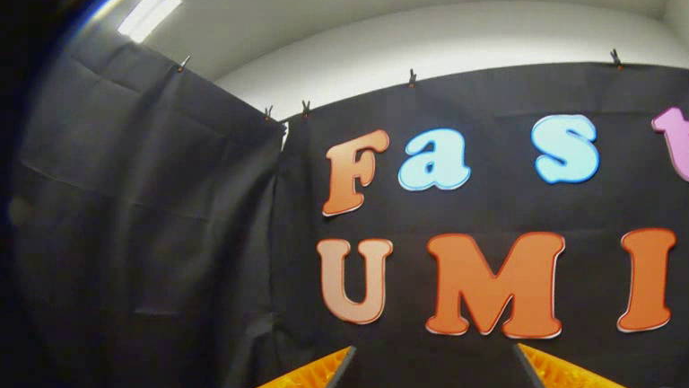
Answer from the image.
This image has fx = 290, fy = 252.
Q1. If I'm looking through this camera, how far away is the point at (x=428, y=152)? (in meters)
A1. Its depth is about 0.898m.

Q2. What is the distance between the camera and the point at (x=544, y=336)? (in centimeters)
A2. Approximately 49.0cm.

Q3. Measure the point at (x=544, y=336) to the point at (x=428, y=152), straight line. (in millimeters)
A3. They're about 699mm apart.

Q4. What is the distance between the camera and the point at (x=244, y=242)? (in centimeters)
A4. Looks like 115.8cm.

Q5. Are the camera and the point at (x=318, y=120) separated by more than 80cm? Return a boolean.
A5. true

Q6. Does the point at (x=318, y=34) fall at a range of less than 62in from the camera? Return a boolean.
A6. false

